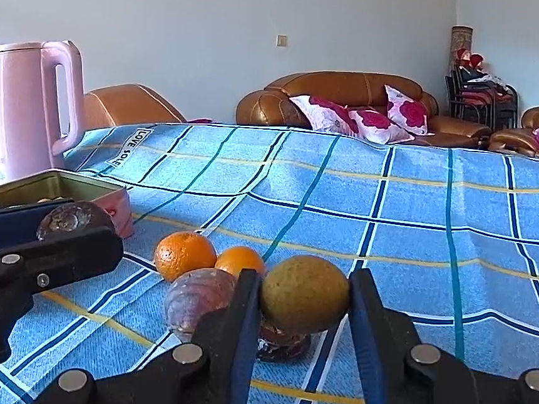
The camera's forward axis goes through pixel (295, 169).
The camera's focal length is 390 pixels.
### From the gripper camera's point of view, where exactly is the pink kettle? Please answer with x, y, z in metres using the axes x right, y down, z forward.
-0.407, -0.063, 0.456

